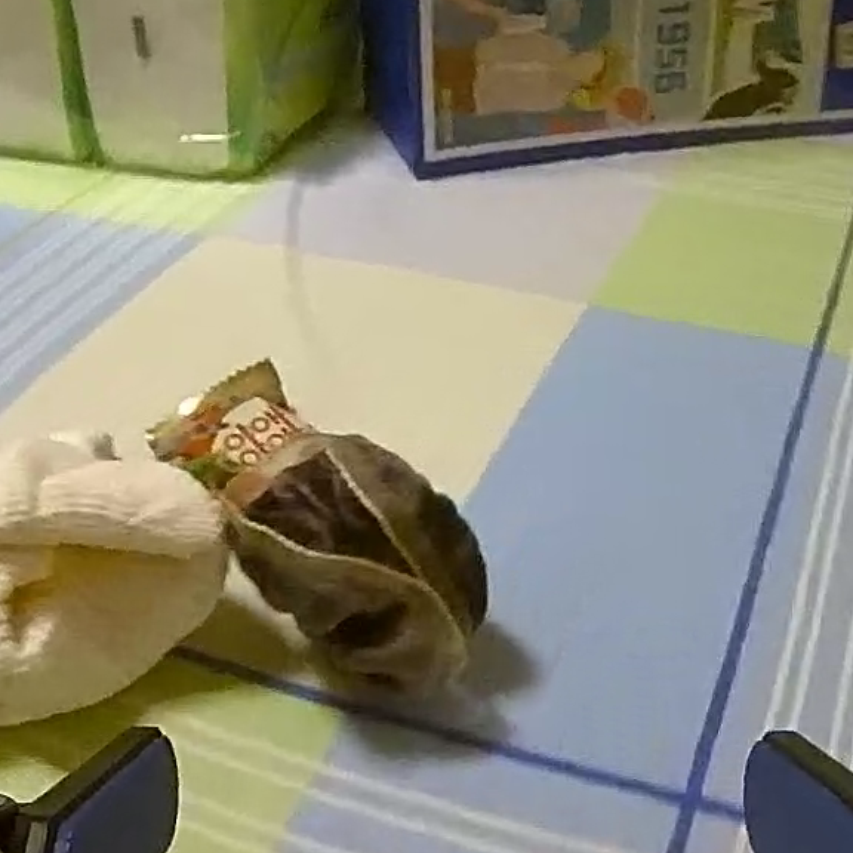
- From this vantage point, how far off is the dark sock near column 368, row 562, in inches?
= 8.1
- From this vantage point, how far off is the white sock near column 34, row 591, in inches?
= 8.4
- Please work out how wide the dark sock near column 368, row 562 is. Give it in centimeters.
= 5.0
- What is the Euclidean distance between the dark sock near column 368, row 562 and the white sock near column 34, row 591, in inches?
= 2.8
